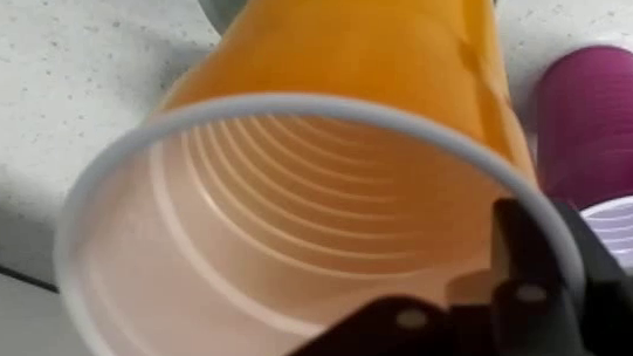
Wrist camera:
Q1. Is it the point at (528, 328) or the orange cup at (379, 22) that's closer to the camera?
A1. point at (528, 328)

Q2. Estimate how far the point at (63, 11) lies from the orange cup at (379, 22) in the physical scene. Report lengths in millimeters. Just the number.
A2. 301

Q3. Given 400 millimeters, is the point at (627, 197) nearer the camera than that? Write 1 for yes and 0 for no.
A3. 1

Q4. does the point at (382, 146) sit further than 400 millimeters away from the lens
Write 1 for yes and 0 for no.
A4. 0

Q5. Give the 3D distance separating the point at (627, 197) and the point at (575, 340). Report lengths in millimeters. Just the number.
A5. 211

Q6. For my depth test, please say which of the point at (575, 340) and the point at (167, 242) is the farther object.
A6. point at (167, 242)

